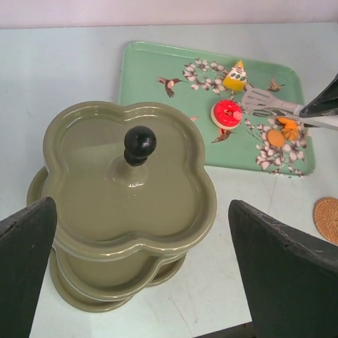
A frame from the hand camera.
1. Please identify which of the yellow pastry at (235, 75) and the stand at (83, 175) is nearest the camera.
Depth-wise, of the yellow pastry at (235, 75) and the stand at (83, 175), the nearer is the stand.
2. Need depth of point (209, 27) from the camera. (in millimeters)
The camera is separated from point (209, 27) by 809mm.
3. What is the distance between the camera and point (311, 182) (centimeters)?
In this image, the depth of point (311, 182) is roughly 69.6cm.
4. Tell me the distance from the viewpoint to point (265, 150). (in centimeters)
Point (265, 150) lies at roughly 69.4cm from the camera.
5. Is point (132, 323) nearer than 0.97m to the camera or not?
yes
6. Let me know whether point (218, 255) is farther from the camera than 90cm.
no
